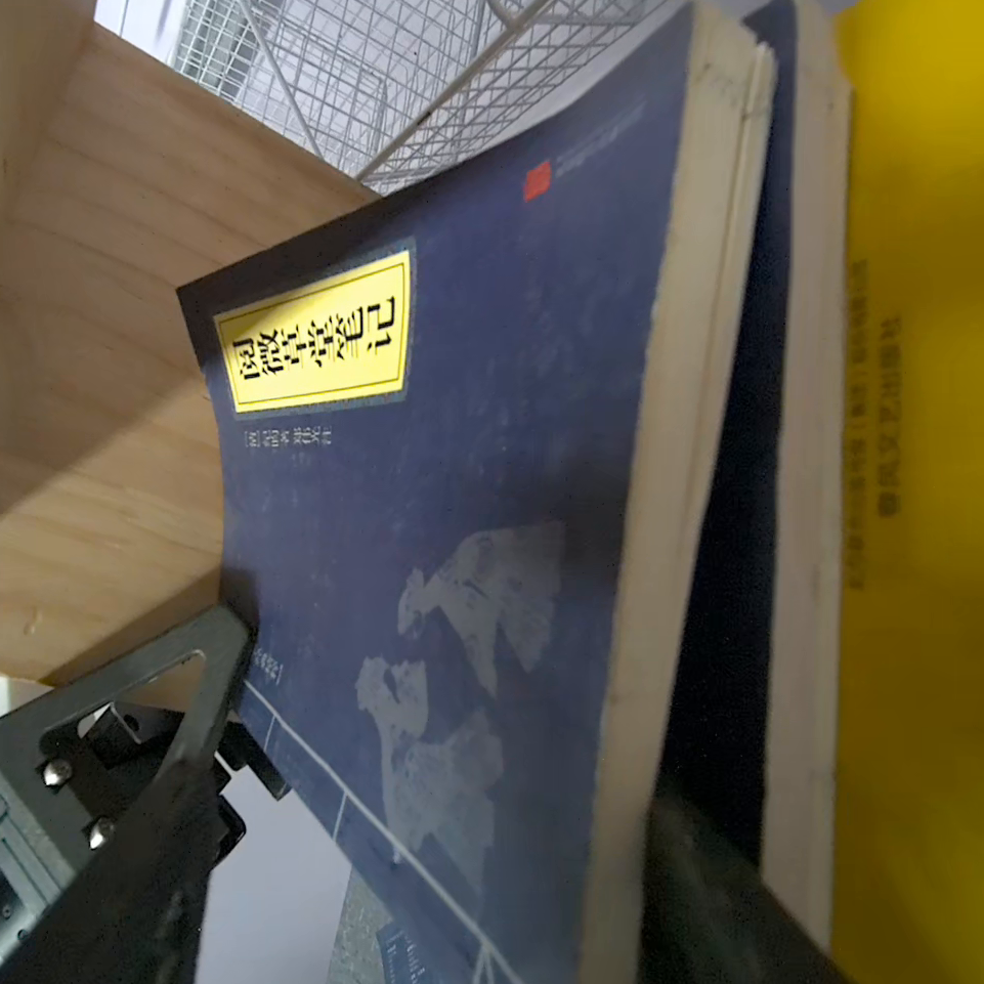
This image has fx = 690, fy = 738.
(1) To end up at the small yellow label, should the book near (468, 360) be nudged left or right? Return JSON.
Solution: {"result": "left"}
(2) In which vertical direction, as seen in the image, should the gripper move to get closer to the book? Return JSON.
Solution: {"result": "up"}
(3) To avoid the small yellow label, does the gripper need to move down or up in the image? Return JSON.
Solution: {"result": "down"}
